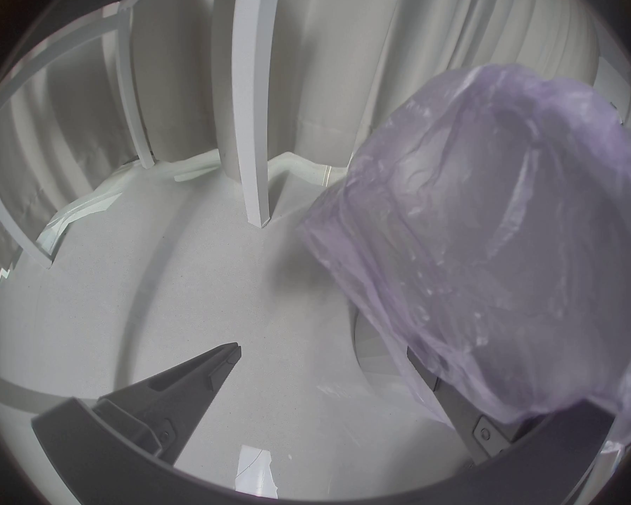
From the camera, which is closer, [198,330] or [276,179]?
[198,330]

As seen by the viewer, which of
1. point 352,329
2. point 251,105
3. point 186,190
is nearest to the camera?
point 251,105

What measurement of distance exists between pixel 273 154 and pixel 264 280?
27.7cm

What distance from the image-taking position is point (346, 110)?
0.937 ft

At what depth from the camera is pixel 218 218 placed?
0.947 ft

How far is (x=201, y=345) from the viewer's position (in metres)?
0.181

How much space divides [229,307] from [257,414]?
0.129 m

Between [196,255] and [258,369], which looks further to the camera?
[196,255]

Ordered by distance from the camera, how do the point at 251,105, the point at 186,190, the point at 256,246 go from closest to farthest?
1. the point at 251,105
2. the point at 256,246
3. the point at 186,190

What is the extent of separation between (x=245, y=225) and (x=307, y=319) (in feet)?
0.587

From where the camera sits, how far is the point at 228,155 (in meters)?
0.283

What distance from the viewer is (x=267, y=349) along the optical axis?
0.633ft

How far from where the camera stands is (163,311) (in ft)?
0.629

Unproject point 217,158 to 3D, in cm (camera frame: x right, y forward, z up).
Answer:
(-23.9, 38.6, 22.8)

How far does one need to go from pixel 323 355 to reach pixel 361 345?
0.047m

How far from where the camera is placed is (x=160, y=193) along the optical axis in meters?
0.305

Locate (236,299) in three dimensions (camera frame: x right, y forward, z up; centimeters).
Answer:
(-10.1, 22.0, -6.0)

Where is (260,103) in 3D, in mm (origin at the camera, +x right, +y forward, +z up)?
(-54, 146, 145)

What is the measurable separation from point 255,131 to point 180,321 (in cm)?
23.6

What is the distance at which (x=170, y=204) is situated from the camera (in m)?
0.292

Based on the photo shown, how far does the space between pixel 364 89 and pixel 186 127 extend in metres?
0.345

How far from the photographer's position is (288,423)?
0.492 feet

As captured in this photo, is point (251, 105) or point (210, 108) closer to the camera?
point (251, 105)
